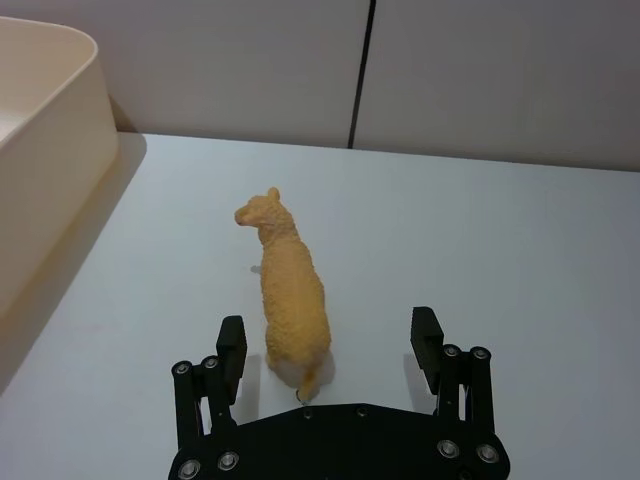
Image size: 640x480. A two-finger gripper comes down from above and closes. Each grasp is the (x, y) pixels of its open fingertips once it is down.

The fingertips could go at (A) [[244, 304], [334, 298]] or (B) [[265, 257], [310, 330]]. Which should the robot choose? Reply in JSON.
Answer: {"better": "A", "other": "too_narrow"}

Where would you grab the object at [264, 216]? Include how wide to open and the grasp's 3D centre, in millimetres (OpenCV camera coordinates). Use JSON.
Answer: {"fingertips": [[235, 303], [333, 280]], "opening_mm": 48, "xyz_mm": [-17, 24, 187]}

